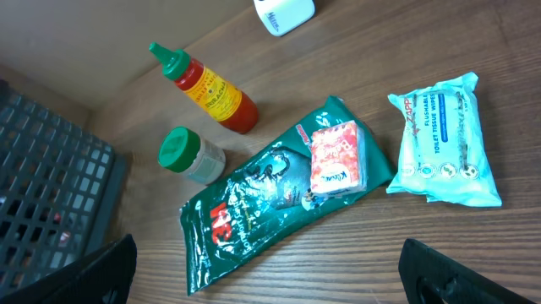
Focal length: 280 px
**If the photo were rotated 180 degrees, which side would the green lid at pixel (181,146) end up on, right or left?**
Right.

**Were the photo printed and hung upside down on a wall, which of the bottle at pixel (228,105) or the green pouch would be seen nearer the floor?**
The bottle.

**During a right-to-left gripper sweep in the camera's view, is the green lid reached before or after the gripper's present spot?**
After.

